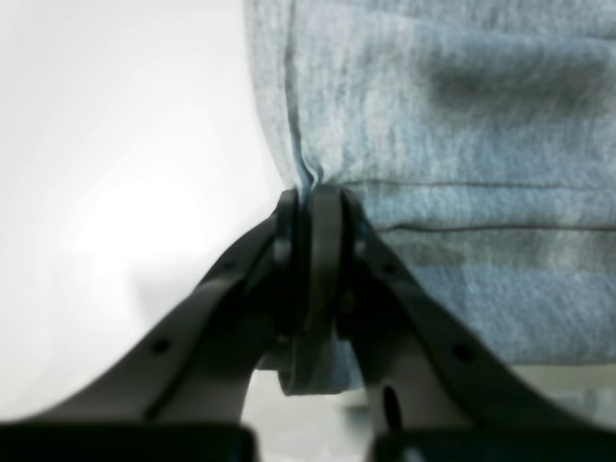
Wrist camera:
estimated depth of the surface at (21, 354): 12.9 cm
the surface at (543, 339) depth from viewpoint: 12.0 cm
the surface at (526, 268) z distance from camera: 12.3 cm
camera range to the surface at (154, 311): 12.6 cm
